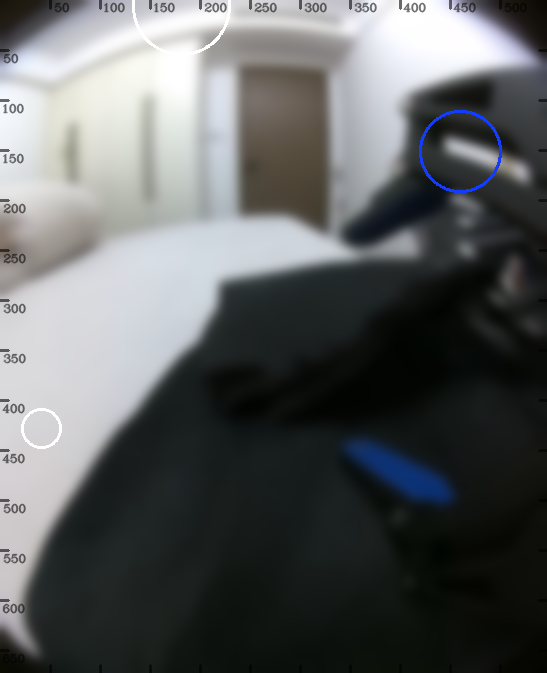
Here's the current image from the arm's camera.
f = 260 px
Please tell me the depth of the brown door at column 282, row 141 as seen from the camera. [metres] 1.79 metres or so.
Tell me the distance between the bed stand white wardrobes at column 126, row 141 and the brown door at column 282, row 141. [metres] About 1.38 metres apart.
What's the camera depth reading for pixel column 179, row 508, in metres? Roughly 0.08 metres from the viewpoint.
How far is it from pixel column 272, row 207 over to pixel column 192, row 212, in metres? The distance is about 0.70 metres.
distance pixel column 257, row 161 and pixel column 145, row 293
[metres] My estimate is 2.14 metres.
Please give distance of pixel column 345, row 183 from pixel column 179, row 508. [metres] I get 2.48 metres.
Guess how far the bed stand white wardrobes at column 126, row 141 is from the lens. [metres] It's 1.52 metres away.
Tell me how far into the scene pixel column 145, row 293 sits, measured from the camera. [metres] About 0.29 metres.
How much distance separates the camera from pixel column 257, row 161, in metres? 1.87 metres from the camera.
